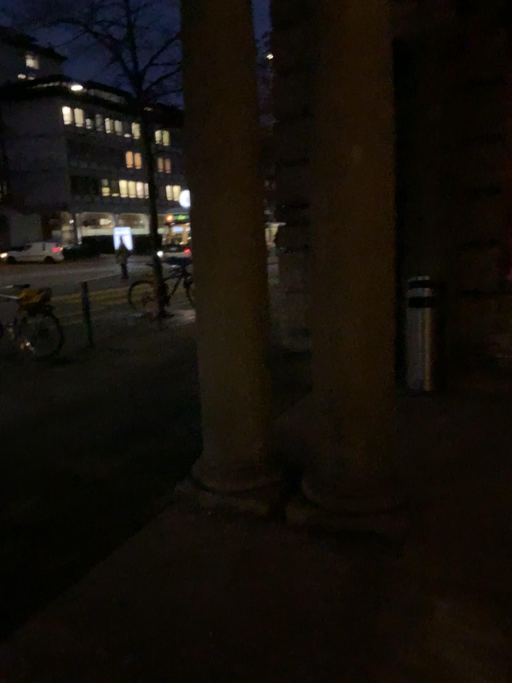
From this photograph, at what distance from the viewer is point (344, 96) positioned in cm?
257

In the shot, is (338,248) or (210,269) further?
(210,269)

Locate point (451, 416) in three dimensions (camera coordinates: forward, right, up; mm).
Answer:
(4246, 1459, -612)

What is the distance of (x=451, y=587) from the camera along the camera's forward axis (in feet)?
7.64

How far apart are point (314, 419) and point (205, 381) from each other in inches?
54.4

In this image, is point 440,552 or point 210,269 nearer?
point 440,552

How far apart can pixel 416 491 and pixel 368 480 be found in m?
0.52

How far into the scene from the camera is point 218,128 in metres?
2.82

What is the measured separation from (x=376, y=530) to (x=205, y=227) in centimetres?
172

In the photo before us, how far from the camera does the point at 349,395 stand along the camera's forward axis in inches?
108

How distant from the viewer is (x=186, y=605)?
2303 millimetres

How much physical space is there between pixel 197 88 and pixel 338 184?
876 mm

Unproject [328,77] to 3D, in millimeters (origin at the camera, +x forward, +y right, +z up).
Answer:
(2588, 332, 1165)

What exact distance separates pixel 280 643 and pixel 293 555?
1.94 ft

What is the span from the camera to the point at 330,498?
2912 millimetres

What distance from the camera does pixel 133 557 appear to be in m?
2.68

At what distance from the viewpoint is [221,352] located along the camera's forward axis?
3023 mm

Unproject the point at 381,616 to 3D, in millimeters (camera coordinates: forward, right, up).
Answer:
(2176, 483, -1078)

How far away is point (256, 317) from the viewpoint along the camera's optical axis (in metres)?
2.95

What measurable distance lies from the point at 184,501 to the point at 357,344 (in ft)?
4.35
